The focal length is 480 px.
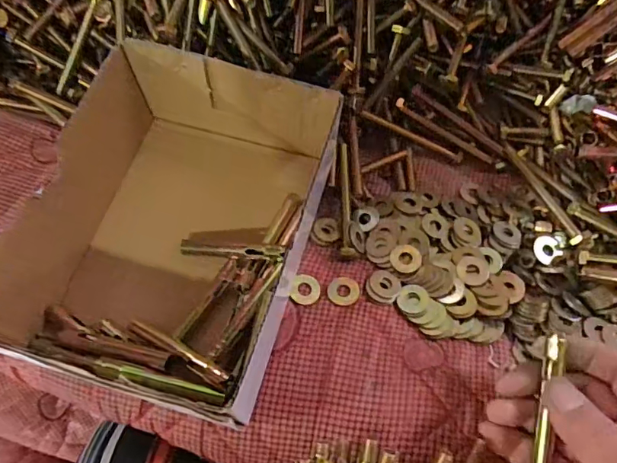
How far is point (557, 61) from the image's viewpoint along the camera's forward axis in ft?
1.25

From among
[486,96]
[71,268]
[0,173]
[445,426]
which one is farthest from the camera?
[486,96]

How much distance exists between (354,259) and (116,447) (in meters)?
0.18

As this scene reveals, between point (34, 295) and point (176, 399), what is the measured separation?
0.12 meters

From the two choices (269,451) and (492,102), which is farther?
(492,102)

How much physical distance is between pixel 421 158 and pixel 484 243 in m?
0.09

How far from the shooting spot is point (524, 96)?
38.0cm

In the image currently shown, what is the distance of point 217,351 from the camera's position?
0.26 m

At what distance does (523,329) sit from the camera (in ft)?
0.96

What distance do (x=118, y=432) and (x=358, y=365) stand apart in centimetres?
15.5

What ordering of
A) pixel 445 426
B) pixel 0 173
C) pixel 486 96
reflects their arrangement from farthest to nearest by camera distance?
pixel 486 96, pixel 0 173, pixel 445 426

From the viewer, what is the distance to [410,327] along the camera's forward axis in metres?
0.29

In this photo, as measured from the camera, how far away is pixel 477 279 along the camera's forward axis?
29.9 centimetres

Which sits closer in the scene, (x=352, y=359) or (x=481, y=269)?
(x=352, y=359)

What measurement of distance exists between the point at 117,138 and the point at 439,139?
0.753 ft

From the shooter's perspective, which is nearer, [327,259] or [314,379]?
[314,379]

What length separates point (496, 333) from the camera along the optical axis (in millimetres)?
291

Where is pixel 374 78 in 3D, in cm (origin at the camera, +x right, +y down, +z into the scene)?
(5.0, -11.7, 37.0)

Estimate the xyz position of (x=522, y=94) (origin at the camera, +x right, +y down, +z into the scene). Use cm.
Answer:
(16.8, -10.8, 38.0)

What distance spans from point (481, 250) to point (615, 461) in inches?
5.70

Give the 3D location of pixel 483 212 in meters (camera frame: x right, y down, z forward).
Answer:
(0.123, -0.013, 0.340)

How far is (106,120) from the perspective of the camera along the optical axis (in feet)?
0.95

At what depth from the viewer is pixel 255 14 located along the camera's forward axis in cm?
33.8
